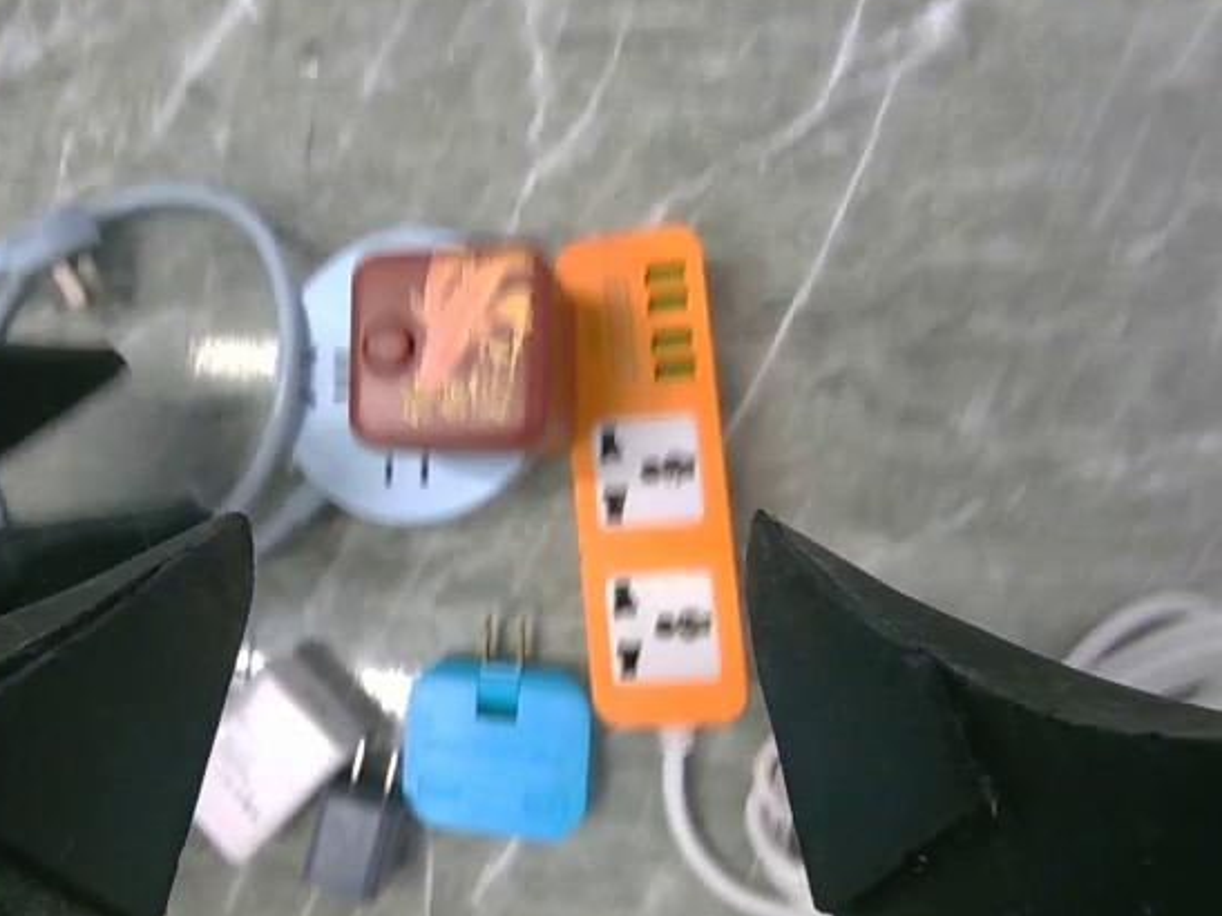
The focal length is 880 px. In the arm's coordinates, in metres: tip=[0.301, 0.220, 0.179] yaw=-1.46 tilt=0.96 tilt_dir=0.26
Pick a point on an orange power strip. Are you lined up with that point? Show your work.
Orange power strip: at (648, 456)
Where the gripper would land if it went straight down: (599, 519)
Error right in the picture ≈ 0.016 m
Error up in the picture ≈ 0.020 m
Picture right, in the arm's axes = (cos(yaw), sin(yaw)) = (cos(-1.46), sin(-1.46)) = (0.111, -0.994)
Picture up, in the arm's axes = (-sin(yaw), cos(yaw)) = (0.994, 0.111)
Move = error right · picture right + error up · picture up = 0.016 · (0.111, -0.994) + 0.020 · (0.994, 0.111) = (0.022, -0.014) m
Goal = tip + move = (0.301, 0.220) + (0.022, -0.014) = (0.323, 0.206) m
Length of the move = √(0.022² + (-0.014)²) = 0.026 m
Lined up (within 0.02 m)? 0.026 ≥ 0.02, so no
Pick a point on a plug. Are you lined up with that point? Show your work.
Plug: at (365, 821)
Where the gripper would land if it went straight down: (599, 519)
Error right in the picture ≈ -0.080 m
Error up in the picture ≈ -0.103 m
Picture right, in the arm's axes = (cos(yaw), sin(yaw)) = (cos(-1.46), sin(-1.46)) = (0.111, -0.994)
Picture up, in the arm's axes = (-sin(yaw), cos(yaw)) = (0.994, 0.111)
Move = error right · picture right + error up · picture up = -0.080 · (0.111, -0.994) + (-0.103) · (0.994, 0.111) = (-0.111, 0.068) m
Goal = tip + move = (0.301, 0.220) + (-0.111, 0.068) = (0.190, 0.288) m
Length of the move = √((-0.111)² + 0.068²) = 0.130 m
Lined up (within 0.02 m)? 0.130 ≥ 0.02, so no
